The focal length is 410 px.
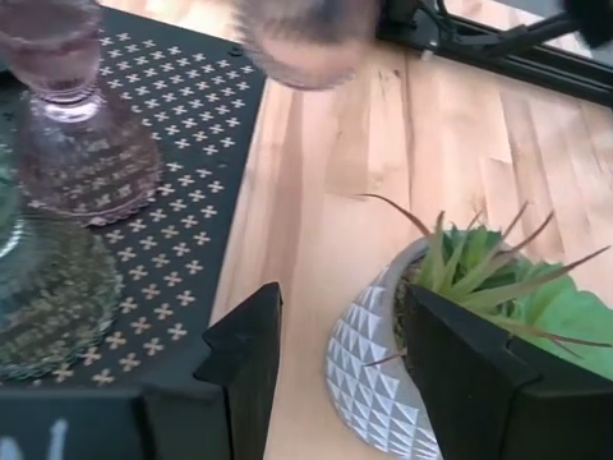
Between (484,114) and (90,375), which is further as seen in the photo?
(484,114)

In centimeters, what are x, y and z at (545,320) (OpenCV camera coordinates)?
(12.3, 4.6, 21.0)

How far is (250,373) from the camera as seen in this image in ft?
0.24

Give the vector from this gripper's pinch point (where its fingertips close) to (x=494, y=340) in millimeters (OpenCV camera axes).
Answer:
(23, -1, -37)

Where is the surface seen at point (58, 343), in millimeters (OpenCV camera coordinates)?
(-97, 44, 160)

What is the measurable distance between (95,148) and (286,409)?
227mm

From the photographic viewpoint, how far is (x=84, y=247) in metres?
0.17

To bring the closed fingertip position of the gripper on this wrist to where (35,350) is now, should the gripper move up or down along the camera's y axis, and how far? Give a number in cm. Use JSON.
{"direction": "down", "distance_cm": 2.6}

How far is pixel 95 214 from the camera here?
0.19 meters

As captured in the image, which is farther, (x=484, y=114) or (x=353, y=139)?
(x=484, y=114)

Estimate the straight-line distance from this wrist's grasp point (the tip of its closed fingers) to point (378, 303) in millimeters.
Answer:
130

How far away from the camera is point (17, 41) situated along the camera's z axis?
133 millimetres

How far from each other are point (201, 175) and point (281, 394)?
0.18 metres

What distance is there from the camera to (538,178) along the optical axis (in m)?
0.50

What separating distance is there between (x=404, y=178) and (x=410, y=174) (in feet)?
0.04

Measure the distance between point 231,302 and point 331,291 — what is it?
87 mm

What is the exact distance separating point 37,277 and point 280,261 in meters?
0.23

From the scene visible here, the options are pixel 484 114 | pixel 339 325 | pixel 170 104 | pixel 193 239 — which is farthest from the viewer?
pixel 484 114

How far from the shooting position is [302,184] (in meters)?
0.41

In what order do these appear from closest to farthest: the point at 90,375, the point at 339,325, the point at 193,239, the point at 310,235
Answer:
the point at 90,375
the point at 193,239
the point at 339,325
the point at 310,235

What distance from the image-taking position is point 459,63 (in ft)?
1.87

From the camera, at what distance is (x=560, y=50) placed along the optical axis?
615mm

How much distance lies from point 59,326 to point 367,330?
0.517ft

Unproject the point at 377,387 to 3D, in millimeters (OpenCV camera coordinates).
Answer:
(41, 91, 236)

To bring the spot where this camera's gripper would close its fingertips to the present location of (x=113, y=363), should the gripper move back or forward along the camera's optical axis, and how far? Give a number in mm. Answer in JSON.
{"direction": "forward", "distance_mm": 63}

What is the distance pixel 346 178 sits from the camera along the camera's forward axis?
42.8 cm

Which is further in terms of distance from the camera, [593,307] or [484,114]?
[484,114]
